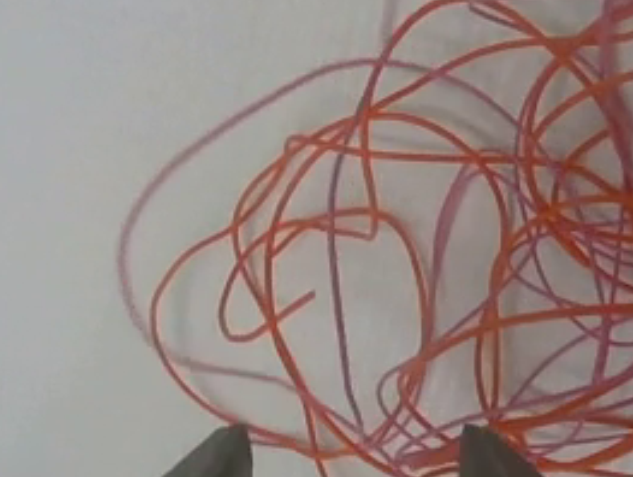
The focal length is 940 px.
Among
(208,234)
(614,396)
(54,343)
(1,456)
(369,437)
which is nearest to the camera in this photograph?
(614,396)

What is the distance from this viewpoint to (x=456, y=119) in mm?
252

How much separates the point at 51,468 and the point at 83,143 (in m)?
0.125

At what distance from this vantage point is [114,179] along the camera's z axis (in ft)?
1.041

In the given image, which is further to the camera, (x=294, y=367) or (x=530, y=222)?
(x=294, y=367)

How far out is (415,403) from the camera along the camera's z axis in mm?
268

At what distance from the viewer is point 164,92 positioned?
0.302 meters

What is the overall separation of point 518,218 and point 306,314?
0.240ft

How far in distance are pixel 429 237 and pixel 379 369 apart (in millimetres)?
43

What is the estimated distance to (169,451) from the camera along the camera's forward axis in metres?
0.321

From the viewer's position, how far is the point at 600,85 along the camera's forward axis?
0.231m

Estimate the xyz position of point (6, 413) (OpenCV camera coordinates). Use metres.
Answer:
(-0.120, 0.068, 0.363)

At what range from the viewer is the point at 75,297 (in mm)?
334

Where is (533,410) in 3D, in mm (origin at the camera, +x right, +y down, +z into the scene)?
(58, 46, 248)

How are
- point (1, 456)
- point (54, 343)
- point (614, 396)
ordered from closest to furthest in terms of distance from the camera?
1. point (614, 396)
2. point (54, 343)
3. point (1, 456)

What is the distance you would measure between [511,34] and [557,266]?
0.059 meters

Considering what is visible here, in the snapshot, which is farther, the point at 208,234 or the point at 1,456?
the point at 1,456

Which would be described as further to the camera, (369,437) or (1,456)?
(1,456)

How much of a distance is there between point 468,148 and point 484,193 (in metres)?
0.013

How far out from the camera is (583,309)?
238 millimetres

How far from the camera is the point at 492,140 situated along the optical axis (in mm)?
247

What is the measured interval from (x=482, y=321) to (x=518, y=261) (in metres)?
0.020

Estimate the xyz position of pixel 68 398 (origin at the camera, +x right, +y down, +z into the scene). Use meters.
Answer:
(-0.091, 0.059, 0.343)
